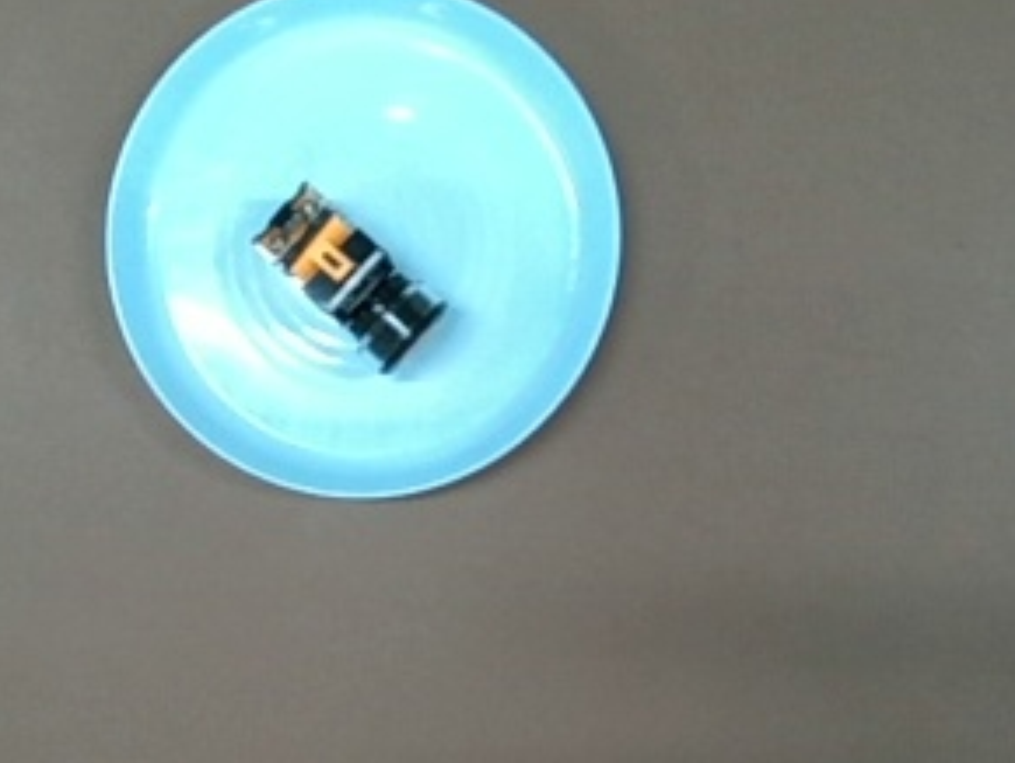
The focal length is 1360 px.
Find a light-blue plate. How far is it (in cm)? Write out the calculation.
Position in the image: (204, 369)
Edges: (106, 238), (621, 238)
Span in the image = 621 - 106 = 515 px
Real span ≈ 18.7 cm
Distance = focal length · real span / span in the image = 1360 · 18.7 / 515 = 49.4 cm
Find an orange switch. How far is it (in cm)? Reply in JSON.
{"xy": [351, 285], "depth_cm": 46.9}
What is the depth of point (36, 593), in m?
0.525
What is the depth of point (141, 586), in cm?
52.3
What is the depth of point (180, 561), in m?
0.521
